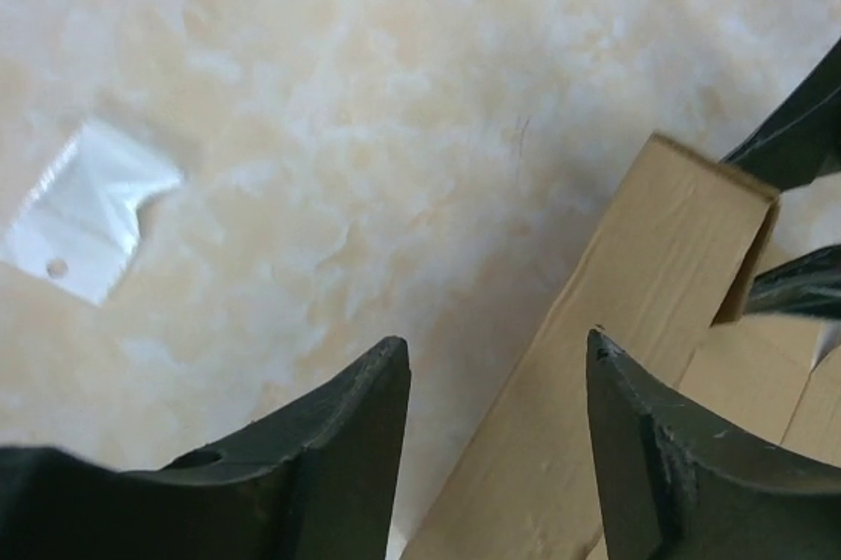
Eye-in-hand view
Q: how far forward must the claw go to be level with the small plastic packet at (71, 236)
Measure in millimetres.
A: The small plastic packet at (71, 236): 91 mm.
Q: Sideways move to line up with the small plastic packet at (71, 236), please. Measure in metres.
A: Roughly 0.182 m left for the small plastic packet at (71, 236).
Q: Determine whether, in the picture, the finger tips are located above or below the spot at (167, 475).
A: The finger tips appear above the spot at (167, 475) in the picture.
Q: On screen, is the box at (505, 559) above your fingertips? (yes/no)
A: No.
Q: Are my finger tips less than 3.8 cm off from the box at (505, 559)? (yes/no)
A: no
